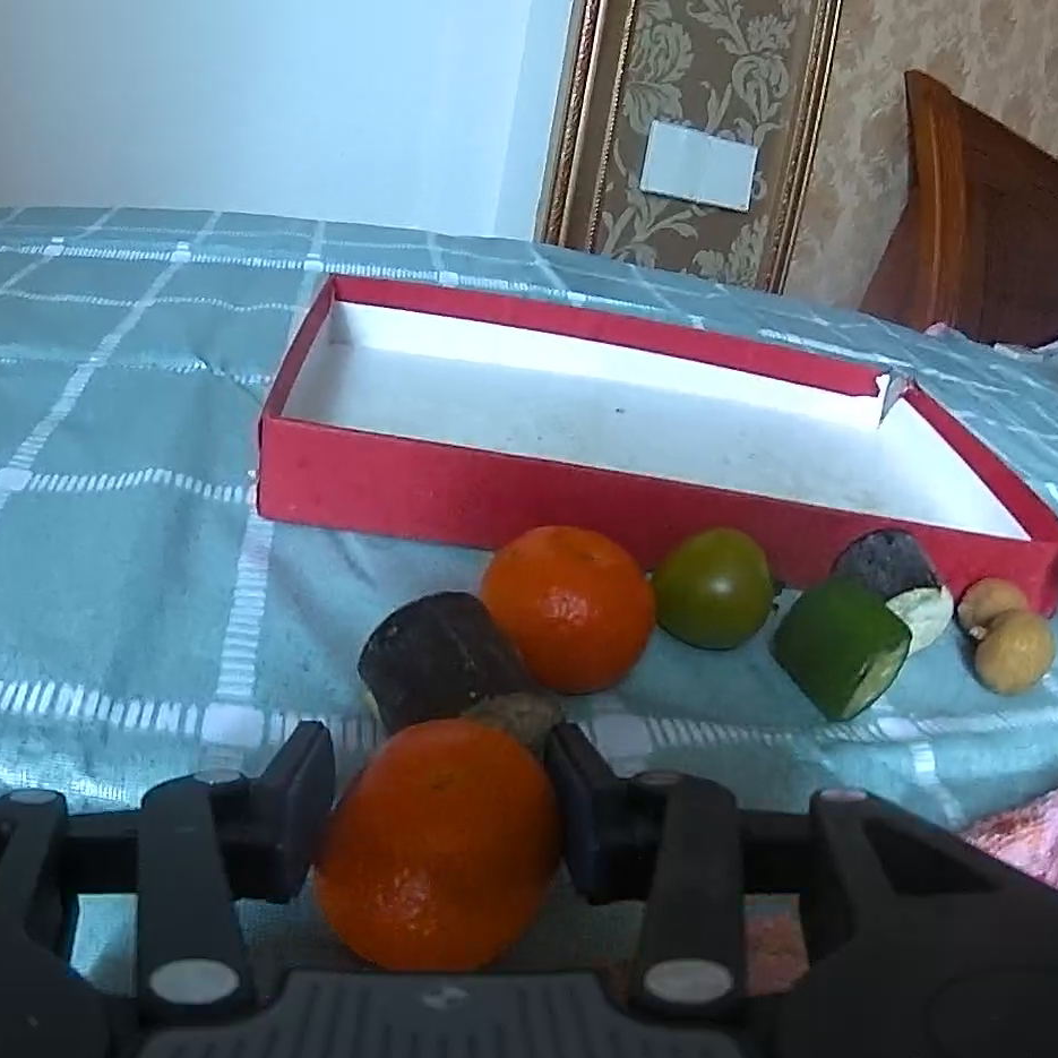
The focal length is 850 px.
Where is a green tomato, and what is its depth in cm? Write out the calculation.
Position in the image: (713, 587)
Opposite edges: (677, 548), (751, 636)
Span in the image = √((751 - 677)² + (636 - 548)²) = 115 px
Actual span ≈ 3.2 cm
Distance from the camera = focal length × actual span / span in the image = 850 × 3.2 / 115 = 23.7 cm
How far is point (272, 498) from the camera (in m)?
0.245
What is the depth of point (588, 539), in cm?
20.6
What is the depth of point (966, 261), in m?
1.083
